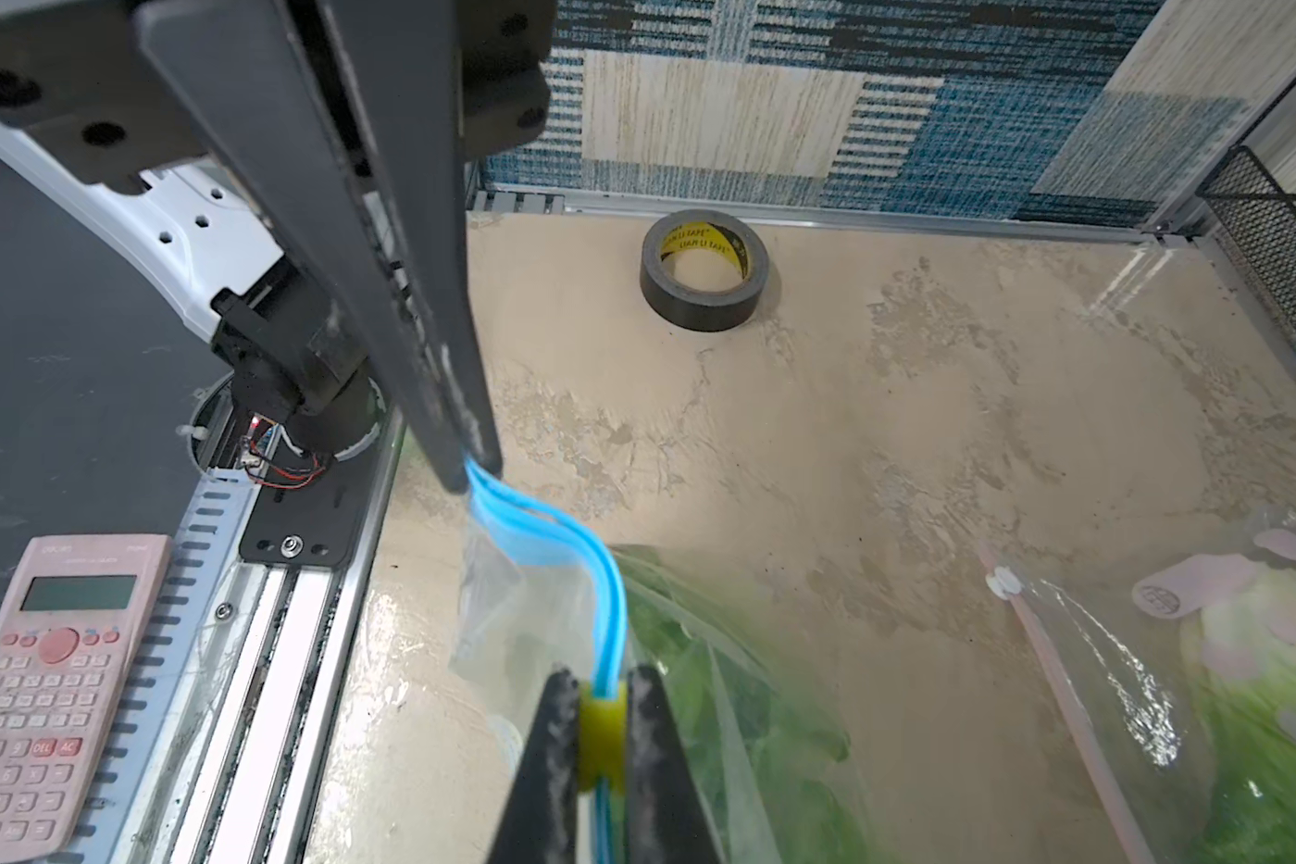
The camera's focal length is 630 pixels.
1. If both were identical tools, which would look smaller to this wrist camera, the calculator located at (15, 777) or the tape roll located at (693, 229)?
A: the calculator B: the tape roll
B
2. If an ultrasonic sensor beside the lens pinged both, which echo would return first: the tape roll located at (693, 229) or the calculator located at (15, 777)?
A: the calculator B: the tape roll
A
3. To bring the calculator located at (15, 777) to the middle of the view, should the viewport pan right or left?
A: right B: left
B
4. Does moving the calculator located at (15, 777) to the image centre require decreasing its x-coordinate?
A: no B: yes
A
